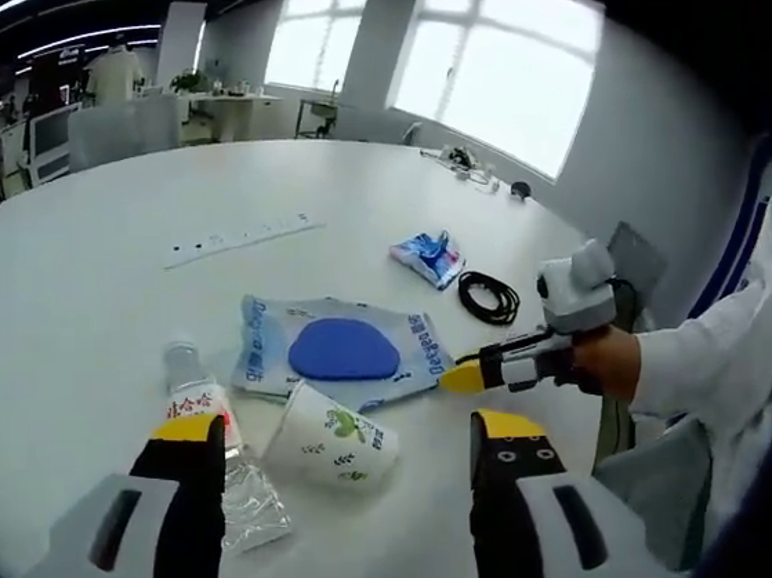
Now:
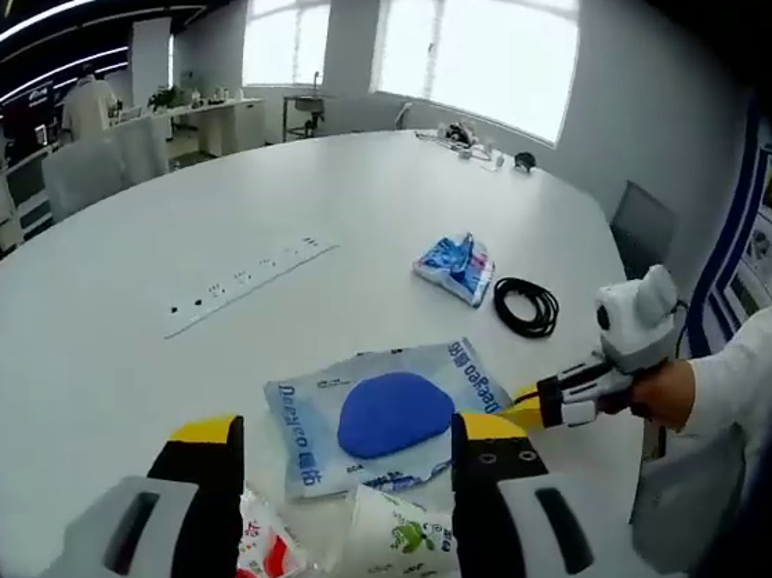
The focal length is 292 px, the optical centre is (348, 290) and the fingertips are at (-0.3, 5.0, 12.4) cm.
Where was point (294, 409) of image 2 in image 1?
[260, 320]
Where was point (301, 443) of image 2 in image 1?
[256, 345]
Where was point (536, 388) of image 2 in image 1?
[478, 352]
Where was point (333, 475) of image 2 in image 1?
[274, 379]
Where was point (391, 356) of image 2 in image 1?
[355, 307]
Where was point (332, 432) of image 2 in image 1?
[285, 347]
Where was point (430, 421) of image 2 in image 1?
[374, 365]
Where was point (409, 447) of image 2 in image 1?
[349, 380]
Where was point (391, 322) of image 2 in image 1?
[361, 286]
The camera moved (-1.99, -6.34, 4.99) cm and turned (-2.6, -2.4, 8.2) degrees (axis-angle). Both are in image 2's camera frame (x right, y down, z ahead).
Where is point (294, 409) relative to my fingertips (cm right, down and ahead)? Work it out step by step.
Match in image 1: (260, 320)
Lens distortion: too large to triangulate
Depth by eye ≈ 22.6 cm
Right of the camera ≈ -4.5 cm
Down from the camera ≈ 9.9 cm
From the fingertips = (right, down, depth) − fingertips = (-4.5, 9.9, 22.6) − (-0.3, 5.0, 12.4) = (-4.2, 4.9, 10.2) cm
Between the fingers? no
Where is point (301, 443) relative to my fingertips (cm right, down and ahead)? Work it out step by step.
Match in image 1: (256, 345)
Lens distortion: too large to triangulate
Depth by eye ≈ 20.7 cm
Right of the camera ≈ -3.7 cm
Down from the camera ≈ 12.2 cm
From the fingertips = (right, down, depth) − fingertips = (-3.7, 12.2, 20.7) − (-0.3, 5.0, 12.4) = (-3.4, 7.2, 8.3) cm
Between the fingers? no
